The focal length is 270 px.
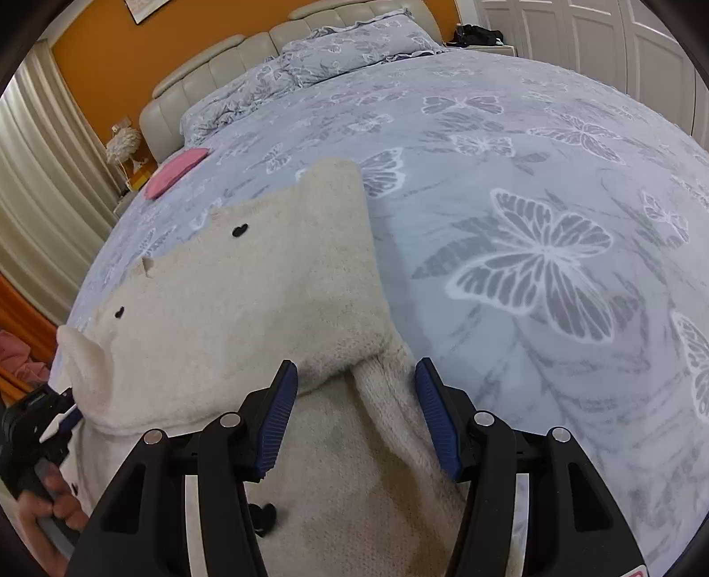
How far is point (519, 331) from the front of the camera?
0.128m

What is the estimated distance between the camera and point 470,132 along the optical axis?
0.276 meters

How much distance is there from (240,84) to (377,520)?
1.446m

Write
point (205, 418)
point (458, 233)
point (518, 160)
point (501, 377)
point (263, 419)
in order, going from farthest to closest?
1. point (518, 160)
2. point (458, 233)
3. point (205, 418)
4. point (501, 377)
5. point (263, 419)

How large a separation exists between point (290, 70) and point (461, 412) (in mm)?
1307

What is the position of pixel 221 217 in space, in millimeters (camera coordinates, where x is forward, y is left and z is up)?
(316, 170, 92)

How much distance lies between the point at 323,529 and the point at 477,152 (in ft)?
1.080

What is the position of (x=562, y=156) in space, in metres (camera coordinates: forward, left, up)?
(0.208, -0.223, 0.145)

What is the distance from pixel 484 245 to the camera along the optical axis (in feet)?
0.552

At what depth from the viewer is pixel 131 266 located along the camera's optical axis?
37.3 centimetres

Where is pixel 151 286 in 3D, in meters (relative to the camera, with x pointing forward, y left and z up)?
(0.284, 0.262, 0.005)

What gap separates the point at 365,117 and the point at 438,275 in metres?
0.372

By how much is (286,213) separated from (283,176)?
117mm

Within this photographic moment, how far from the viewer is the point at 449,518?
0.079m

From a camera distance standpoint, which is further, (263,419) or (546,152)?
(546,152)

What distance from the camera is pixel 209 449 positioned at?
0.196 ft

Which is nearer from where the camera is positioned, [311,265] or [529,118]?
[311,265]

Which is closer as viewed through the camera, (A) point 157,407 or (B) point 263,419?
(B) point 263,419

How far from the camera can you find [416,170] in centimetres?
24.7

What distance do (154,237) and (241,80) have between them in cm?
103.6

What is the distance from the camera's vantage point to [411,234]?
0.194 metres

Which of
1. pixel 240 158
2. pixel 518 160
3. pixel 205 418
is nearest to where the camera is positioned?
pixel 205 418

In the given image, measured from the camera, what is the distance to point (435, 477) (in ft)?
0.298
